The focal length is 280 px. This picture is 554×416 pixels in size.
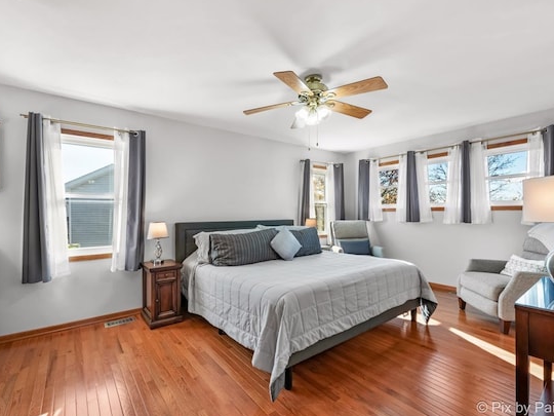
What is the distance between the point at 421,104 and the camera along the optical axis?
132 inches

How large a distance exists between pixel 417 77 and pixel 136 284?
3.89m

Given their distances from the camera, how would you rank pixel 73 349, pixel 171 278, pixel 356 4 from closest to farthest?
pixel 356 4 < pixel 73 349 < pixel 171 278

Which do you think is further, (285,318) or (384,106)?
(384,106)

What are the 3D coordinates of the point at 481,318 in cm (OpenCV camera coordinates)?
(242, 132, 339)

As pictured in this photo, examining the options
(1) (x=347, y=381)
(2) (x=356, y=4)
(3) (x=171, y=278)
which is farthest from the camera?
(3) (x=171, y=278)

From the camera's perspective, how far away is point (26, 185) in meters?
2.69

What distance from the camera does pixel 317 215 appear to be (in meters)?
5.77

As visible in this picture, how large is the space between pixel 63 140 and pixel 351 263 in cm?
352

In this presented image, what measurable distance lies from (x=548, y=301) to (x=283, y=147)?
4.09 meters

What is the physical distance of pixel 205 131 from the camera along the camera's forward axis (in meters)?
4.05

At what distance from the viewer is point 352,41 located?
6.74 ft

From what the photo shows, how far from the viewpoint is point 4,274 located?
105 inches

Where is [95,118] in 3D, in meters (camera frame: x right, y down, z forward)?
(-2.14, -1.05, 3.18)

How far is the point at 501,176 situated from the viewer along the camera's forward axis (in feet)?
13.3

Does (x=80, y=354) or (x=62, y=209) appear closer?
(x=80, y=354)

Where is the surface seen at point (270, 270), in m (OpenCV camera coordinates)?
(-0.08, 0.64, 2.81)

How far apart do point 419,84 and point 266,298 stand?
2540 millimetres

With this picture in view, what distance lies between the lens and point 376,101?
322 centimetres

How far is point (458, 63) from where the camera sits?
7.93ft

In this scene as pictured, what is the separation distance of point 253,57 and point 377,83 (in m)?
0.99

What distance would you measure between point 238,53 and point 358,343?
9.44 ft

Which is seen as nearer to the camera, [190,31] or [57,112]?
[190,31]
